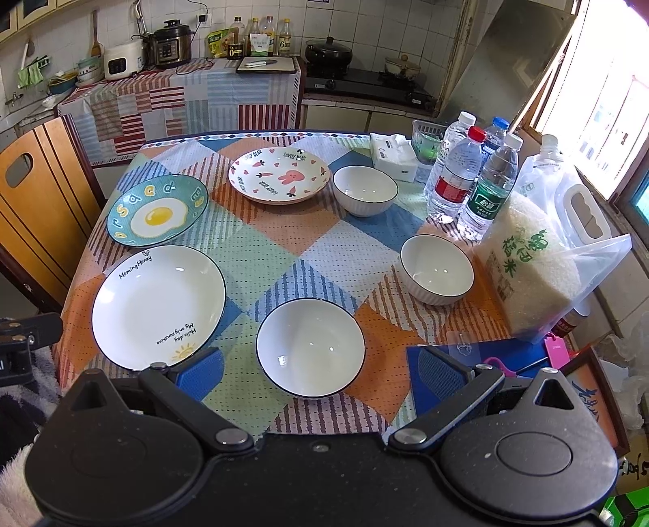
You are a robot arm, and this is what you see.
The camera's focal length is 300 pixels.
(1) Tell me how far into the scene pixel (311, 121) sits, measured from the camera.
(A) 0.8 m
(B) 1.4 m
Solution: B
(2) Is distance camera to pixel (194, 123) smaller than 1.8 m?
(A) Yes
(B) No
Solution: A
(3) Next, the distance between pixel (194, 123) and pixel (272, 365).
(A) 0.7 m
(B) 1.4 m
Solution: B
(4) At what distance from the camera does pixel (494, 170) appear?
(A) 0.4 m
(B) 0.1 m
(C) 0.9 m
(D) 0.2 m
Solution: A
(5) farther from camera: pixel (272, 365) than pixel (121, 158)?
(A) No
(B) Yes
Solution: A
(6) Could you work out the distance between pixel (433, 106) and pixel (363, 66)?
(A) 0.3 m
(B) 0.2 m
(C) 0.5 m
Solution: C
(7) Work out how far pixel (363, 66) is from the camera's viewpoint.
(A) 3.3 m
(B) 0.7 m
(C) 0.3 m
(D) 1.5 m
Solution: D
